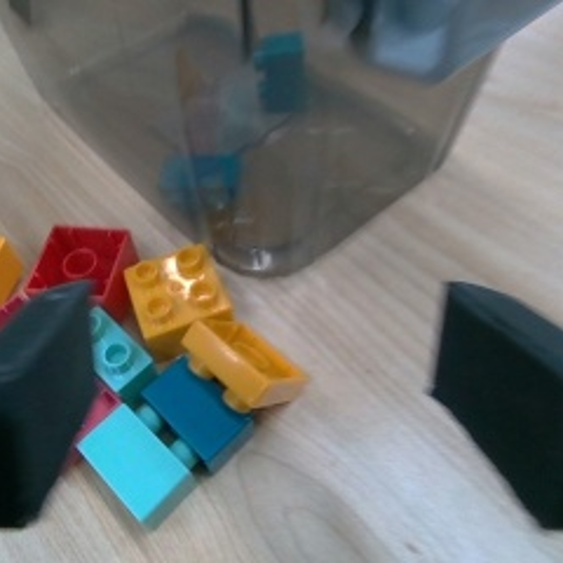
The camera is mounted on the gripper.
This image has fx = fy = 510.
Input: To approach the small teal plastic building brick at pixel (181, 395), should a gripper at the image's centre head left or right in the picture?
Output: left
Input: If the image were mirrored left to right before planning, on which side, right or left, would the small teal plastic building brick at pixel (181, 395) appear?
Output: right
